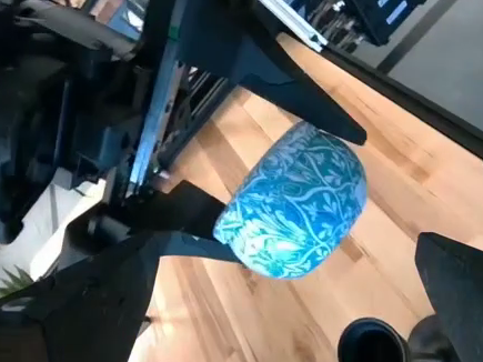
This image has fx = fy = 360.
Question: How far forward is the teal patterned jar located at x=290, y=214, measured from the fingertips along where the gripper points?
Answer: Around 0.9 cm forward.

